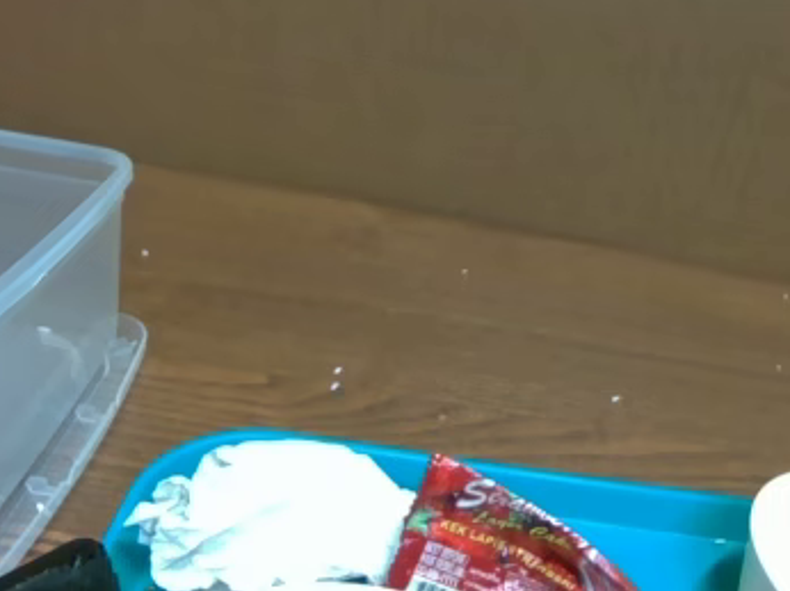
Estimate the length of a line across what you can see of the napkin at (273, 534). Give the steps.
Real size ~ 5.3 cm
Opposite edges: (264, 444), (278, 585)
Apparent size = sqrt((278 - 264)**2 + (585 - 444)**2) = 142 px
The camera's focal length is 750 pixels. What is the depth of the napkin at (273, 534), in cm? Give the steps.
Distance = focal length * real size / apparent size = 750 * 5.3 / 142 = 28.0 cm
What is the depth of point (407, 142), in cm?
59.0
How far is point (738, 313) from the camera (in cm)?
56.6
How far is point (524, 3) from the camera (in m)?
0.533
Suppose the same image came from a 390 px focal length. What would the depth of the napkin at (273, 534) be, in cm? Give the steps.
Distance = focal length * real size / apparent size = 390 * 5.3 / 142 = 14.6 cm
